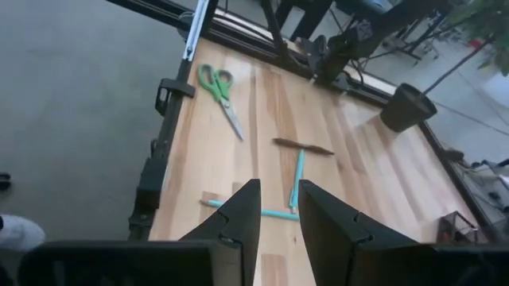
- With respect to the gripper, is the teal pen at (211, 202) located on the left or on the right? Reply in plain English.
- To reach the teal pen at (211, 202), the hand has to go left.
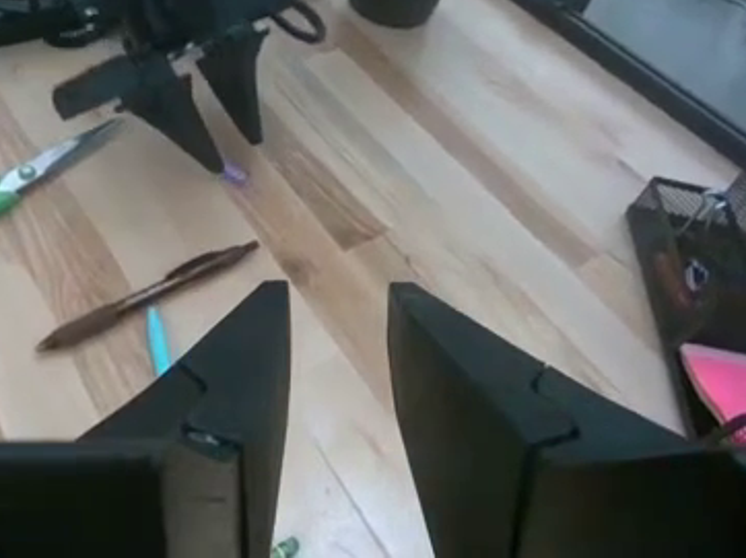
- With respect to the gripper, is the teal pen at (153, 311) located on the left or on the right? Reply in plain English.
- To reach the teal pen at (153, 311), the hand has to go left.
